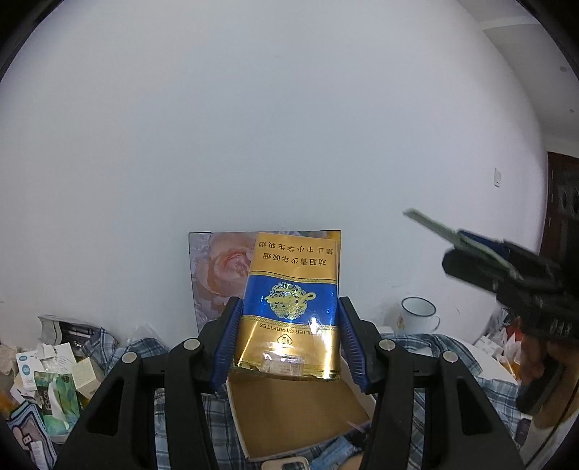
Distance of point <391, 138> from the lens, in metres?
0.461 m.

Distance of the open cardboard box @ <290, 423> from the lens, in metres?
0.295 m.

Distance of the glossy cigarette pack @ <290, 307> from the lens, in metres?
0.109 m.

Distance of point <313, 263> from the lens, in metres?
0.127 m.

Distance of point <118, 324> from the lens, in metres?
0.377 m.

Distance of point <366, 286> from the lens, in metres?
0.554 m.

